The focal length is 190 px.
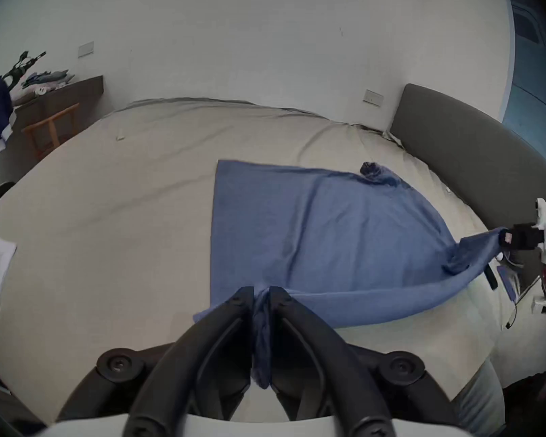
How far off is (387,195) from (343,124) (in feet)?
2.895

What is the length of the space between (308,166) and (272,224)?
0.280 meters

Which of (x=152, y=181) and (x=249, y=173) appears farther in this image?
(x=249, y=173)

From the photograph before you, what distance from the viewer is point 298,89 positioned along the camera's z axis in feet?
3.576

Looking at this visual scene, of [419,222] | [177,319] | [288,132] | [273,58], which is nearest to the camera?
[177,319]

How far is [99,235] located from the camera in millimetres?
241

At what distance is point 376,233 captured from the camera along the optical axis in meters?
0.385

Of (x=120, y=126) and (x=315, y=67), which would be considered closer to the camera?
(x=120, y=126)

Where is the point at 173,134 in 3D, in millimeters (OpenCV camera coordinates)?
(-343, -289, 566)

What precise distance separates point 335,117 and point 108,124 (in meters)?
1.438

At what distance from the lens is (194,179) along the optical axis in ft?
1.322

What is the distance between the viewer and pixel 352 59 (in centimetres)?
94.0

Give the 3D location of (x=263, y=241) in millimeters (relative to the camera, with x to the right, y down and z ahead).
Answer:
(-15, 38, 316)

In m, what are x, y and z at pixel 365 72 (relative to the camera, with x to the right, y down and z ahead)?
(0.683, -1.018, 1.007)

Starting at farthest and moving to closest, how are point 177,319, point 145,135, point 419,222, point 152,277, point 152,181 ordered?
point 145,135 → point 419,222 → point 152,181 → point 152,277 → point 177,319

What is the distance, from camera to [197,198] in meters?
0.361

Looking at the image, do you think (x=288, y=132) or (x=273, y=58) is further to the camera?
(x=273, y=58)

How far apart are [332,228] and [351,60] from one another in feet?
4.266

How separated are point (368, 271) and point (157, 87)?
148.1 centimetres

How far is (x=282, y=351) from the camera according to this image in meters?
0.076

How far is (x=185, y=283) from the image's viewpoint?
0.234 metres

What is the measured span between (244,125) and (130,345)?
790 mm

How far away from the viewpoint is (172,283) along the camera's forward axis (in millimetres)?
230
